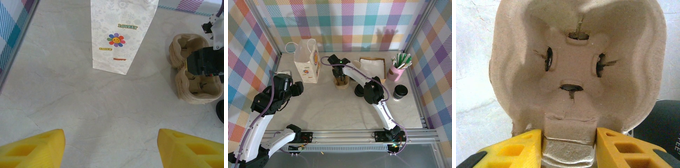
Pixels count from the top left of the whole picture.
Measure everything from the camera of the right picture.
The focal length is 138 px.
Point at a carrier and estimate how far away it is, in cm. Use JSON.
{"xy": [575, 63], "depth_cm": 12.6}
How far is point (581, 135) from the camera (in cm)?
8.5
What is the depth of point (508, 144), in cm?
7.1
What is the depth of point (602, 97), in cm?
11.2
